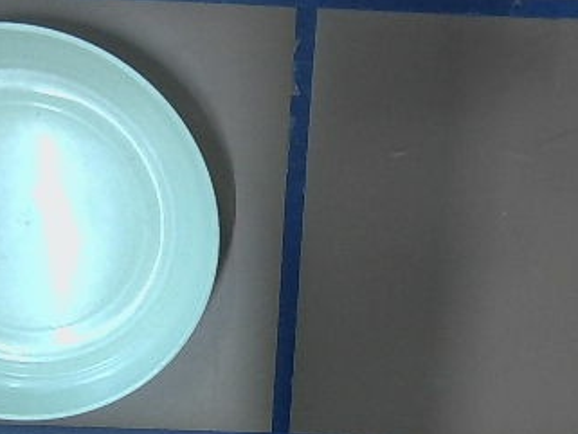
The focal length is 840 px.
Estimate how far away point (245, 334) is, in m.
0.451
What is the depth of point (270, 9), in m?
0.402
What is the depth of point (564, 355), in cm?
45.6
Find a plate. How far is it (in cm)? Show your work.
Position in the image: (11, 211)
Edge pixels: (11, 24), (11, 418)
Span in the image = 418 - 24 = 394 px
True span ≈ 19.9 cm
Distance = focal length × true span / span in the image = 840 × 19.9 / 394 = 42.4 cm
